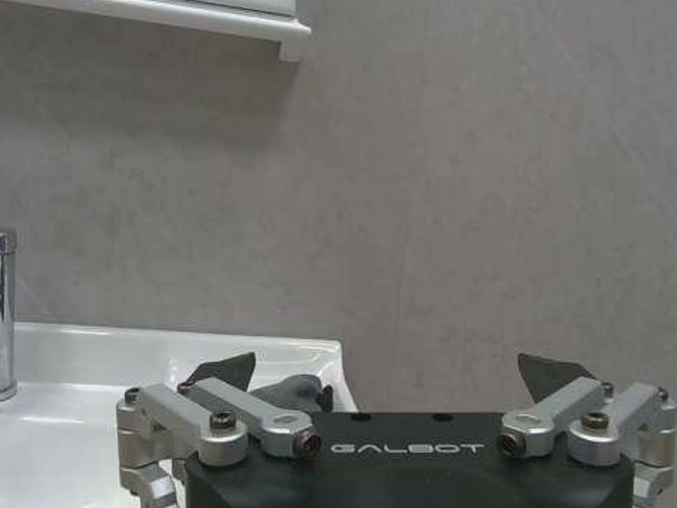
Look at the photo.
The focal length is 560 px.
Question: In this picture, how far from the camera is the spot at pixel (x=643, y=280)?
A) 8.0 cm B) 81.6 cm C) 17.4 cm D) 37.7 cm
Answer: B)

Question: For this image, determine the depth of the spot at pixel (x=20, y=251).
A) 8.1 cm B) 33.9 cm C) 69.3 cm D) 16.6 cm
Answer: C)

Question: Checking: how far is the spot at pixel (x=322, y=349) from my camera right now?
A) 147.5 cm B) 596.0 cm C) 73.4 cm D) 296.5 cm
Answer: C)

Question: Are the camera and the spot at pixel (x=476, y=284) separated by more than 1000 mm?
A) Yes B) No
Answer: B)

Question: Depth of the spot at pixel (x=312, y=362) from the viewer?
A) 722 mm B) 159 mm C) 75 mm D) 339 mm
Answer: A)

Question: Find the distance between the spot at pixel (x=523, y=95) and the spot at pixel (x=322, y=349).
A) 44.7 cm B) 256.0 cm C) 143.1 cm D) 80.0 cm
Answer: A)

